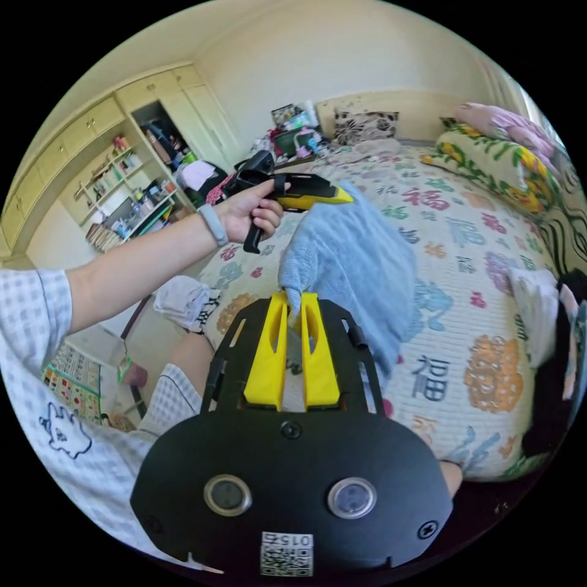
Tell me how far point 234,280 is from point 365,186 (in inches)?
31.49

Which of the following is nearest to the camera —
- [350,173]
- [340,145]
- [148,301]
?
[350,173]

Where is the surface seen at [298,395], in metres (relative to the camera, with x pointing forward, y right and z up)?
(0.324, 0.014, -0.203)

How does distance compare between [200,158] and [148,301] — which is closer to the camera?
[200,158]

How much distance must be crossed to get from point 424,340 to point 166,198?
2635 mm

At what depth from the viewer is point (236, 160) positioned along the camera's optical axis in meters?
2.112

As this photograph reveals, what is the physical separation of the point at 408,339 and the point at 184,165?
280.0cm

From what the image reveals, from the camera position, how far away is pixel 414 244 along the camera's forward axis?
42.5 centimetres

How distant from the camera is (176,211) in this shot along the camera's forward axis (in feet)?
6.102

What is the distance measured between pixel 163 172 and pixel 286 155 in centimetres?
159.5

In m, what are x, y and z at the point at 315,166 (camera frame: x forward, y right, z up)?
(1.256, 0.210, 1.161)

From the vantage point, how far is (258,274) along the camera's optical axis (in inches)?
24.11

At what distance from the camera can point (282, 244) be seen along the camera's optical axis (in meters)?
0.665

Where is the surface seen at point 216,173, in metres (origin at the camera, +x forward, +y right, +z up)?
(1.485, -0.822, 1.342)

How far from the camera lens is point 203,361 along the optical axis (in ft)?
1.416

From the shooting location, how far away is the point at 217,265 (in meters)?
0.777

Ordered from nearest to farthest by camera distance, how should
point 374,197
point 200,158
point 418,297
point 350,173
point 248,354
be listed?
point 248,354, point 418,297, point 374,197, point 350,173, point 200,158

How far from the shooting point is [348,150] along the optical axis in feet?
3.846

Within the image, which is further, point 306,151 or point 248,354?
point 306,151

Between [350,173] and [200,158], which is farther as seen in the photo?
[200,158]

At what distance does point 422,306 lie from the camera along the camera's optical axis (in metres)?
0.328

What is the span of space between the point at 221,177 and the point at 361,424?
84.96 inches

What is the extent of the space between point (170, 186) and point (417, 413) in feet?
9.084
